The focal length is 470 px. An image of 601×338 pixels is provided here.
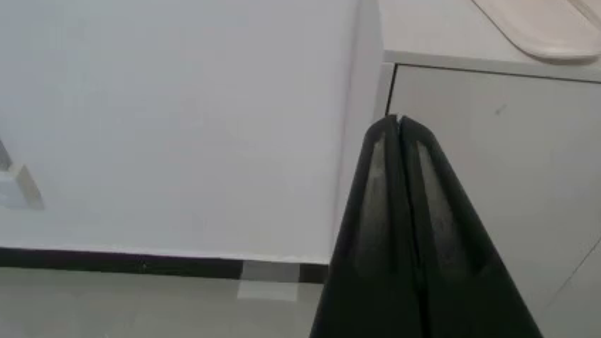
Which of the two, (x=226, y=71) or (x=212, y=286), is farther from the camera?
(x=212, y=286)

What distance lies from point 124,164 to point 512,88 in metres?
0.575

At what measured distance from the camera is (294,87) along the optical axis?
59.3cm

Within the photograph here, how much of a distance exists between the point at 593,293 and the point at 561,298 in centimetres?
3.3

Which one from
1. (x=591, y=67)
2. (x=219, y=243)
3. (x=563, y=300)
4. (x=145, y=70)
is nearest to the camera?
(x=591, y=67)

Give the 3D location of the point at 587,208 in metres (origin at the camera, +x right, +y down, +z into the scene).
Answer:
(0.249, 0.034, 0.375)

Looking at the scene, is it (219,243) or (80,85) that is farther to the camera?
(219,243)

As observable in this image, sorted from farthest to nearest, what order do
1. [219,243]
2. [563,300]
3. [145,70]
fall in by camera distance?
[219,243]
[145,70]
[563,300]

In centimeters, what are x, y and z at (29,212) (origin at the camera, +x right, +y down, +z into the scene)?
(-42.5, 6.7, 79.5)

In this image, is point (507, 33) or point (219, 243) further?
point (219, 243)

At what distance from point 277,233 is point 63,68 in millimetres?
395

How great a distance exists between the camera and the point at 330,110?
2.006 feet

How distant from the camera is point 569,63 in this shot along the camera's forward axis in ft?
0.921

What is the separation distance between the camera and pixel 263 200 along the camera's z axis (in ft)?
2.438

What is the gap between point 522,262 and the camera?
433 mm

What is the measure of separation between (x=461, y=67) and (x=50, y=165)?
64.0 centimetres

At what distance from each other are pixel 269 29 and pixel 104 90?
0.235m

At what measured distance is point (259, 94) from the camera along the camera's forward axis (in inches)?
23.82

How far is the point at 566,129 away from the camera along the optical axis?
1.035 ft

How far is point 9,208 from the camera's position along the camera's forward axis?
790 millimetres

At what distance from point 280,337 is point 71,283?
382 millimetres

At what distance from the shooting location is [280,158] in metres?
0.677

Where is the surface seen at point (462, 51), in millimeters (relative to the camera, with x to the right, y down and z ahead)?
(102, -74, 279)
